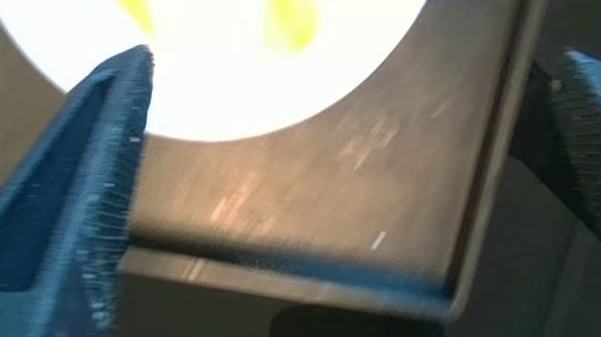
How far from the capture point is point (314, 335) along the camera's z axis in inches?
10.80

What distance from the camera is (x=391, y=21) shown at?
18.4 centimetres

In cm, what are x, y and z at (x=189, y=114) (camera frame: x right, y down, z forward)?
(-3.1, -1.5, 20.1)

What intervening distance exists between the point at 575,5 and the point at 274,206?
119mm

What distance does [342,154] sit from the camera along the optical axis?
0.802ft

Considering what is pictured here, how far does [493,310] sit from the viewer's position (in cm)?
27.0

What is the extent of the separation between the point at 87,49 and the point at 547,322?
0.617 feet

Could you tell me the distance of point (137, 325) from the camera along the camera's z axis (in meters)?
0.280

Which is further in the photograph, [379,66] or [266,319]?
[266,319]

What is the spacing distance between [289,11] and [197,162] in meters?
0.063

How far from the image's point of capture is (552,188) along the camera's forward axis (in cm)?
25.2

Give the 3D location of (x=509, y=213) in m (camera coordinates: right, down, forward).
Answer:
(0.073, 0.015, 0.254)

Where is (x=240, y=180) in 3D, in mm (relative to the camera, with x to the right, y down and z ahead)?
(-20, 4, 250)

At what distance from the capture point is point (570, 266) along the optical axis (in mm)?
262

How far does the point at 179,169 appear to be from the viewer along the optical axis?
0.251 metres

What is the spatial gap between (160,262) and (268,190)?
0.158 ft

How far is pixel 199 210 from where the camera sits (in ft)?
0.840

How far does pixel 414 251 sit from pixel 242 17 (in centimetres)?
10.0

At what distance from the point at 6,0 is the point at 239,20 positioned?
68 millimetres
